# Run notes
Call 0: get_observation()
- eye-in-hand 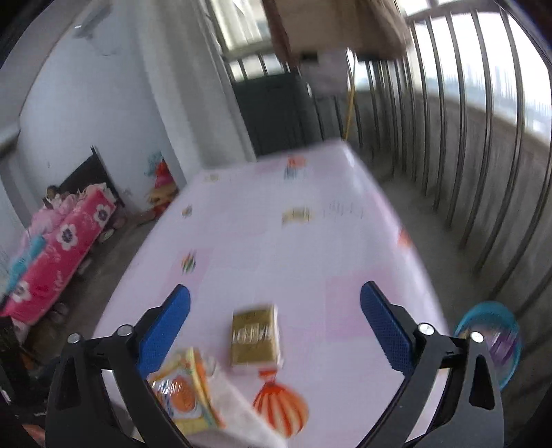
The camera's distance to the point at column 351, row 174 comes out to 472 millimeters.
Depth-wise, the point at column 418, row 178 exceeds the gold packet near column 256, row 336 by 907 millimeters.
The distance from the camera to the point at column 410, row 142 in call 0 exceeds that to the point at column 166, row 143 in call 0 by 258 millimeters.
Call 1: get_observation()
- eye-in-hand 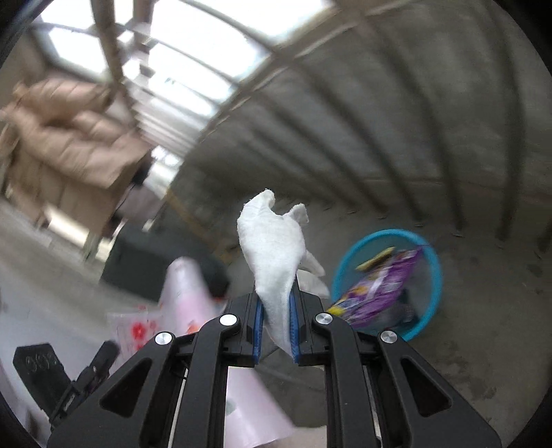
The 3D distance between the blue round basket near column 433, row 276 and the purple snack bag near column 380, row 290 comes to 110 millimeters.
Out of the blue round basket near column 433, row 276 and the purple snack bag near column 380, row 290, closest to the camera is the blue round basket.
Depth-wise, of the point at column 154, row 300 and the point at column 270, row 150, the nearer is the point at column 270, row 150.
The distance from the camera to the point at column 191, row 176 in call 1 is 1708 millimeters.
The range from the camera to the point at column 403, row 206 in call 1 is 625 millimeters.
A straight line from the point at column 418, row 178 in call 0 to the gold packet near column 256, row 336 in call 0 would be 1375 millimeters long.
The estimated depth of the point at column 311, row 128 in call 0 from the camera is 971 millimeters.
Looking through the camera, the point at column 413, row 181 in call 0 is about 1175 millimeters away.
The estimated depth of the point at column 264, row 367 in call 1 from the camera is 776 millimeters.
